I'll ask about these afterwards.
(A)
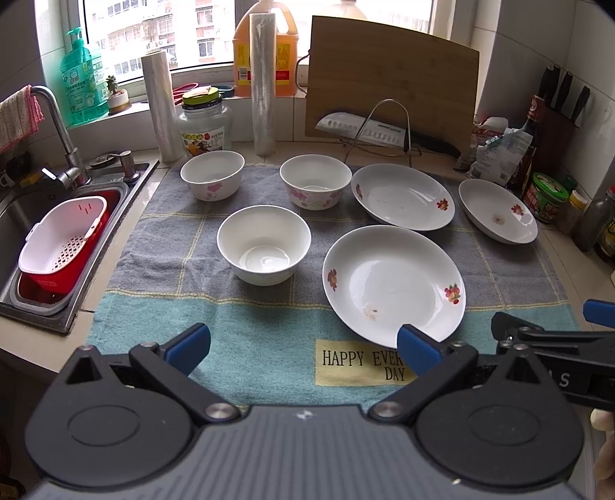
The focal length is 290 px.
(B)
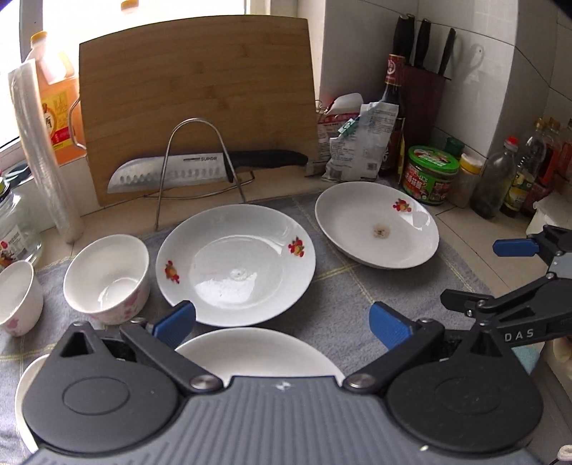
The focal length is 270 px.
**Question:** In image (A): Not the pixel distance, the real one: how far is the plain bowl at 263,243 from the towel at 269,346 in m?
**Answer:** around 0.140 meters

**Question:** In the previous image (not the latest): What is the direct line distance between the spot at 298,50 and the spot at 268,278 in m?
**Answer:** around 0.492 meters

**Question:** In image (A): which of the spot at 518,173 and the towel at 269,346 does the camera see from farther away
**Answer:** the spot at 518,173

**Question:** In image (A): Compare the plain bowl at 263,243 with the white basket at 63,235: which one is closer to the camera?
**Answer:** the plain bowl

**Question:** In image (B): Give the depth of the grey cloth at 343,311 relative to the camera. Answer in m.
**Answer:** around 0.280 meters

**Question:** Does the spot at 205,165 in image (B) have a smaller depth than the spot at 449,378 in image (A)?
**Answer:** no

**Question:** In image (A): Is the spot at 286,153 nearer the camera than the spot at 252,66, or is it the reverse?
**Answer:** the spot at 252,66

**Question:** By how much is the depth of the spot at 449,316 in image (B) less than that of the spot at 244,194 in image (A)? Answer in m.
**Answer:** 0.198 meters

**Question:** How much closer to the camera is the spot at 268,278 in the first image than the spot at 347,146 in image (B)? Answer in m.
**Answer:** 0.121 meters

